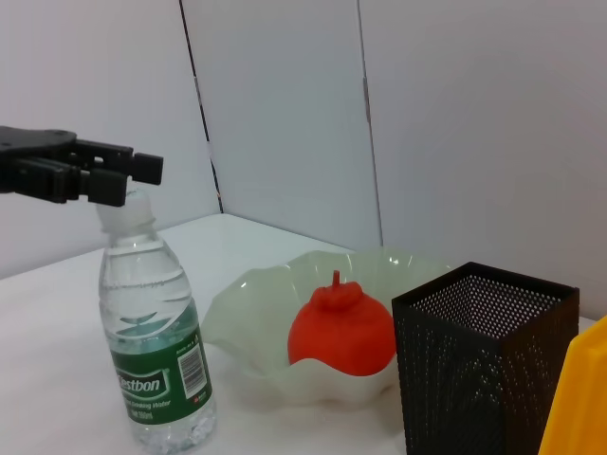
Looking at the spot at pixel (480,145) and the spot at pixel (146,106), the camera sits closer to the spot at pixel (480,145).
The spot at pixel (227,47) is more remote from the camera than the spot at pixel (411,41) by 0.268 meters.
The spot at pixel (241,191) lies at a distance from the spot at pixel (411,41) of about 0.435 meters.
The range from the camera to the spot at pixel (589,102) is 0.433 meters.
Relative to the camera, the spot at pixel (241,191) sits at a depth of 0.912 meters.
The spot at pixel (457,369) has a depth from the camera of 0.298 meters.
